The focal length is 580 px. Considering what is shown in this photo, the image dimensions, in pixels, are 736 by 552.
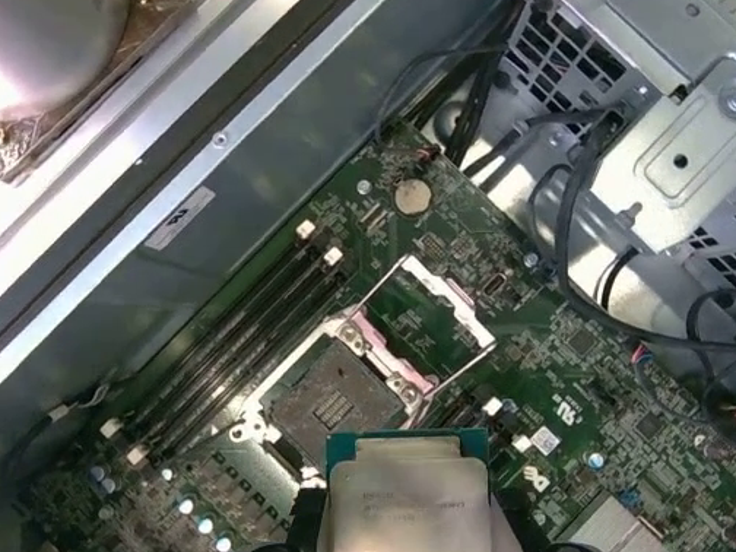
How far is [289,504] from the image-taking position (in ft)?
1.026

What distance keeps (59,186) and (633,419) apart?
0.361 m

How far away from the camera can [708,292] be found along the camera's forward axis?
0.306 meters

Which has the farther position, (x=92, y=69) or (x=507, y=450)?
(x=92, y=69)

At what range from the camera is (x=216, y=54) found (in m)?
0.357

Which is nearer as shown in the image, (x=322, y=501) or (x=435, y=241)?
(x=322, y=501)

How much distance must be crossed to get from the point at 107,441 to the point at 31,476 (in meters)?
0.040

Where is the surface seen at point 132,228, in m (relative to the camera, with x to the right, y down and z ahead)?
(-0.071, -0.014, 0.175)

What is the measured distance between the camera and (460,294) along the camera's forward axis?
318 millimetres

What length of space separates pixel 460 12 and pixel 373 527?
0.241m

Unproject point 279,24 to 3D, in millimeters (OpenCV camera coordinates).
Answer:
(-27, -76, 177)

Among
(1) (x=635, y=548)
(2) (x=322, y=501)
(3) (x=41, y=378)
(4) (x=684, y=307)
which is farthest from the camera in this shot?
(4) (x=684, y=307)

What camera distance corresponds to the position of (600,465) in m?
0.307

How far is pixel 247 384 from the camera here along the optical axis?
318mm

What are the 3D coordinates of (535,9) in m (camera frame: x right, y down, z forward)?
(0.078, -0.124, 0.269)

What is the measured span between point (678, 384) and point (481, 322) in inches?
4.49

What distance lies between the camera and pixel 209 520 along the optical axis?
307mm

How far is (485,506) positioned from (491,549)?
0.011 meters

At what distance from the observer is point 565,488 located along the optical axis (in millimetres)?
310

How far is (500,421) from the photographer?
298 mm

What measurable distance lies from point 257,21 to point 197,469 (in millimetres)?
266

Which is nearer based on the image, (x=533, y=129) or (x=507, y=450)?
(x=507, y=450)

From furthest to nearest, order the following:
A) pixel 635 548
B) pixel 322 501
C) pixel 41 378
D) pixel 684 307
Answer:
pixel 684 307
pixel 635 548
pixel 41 378
pixel 322 501
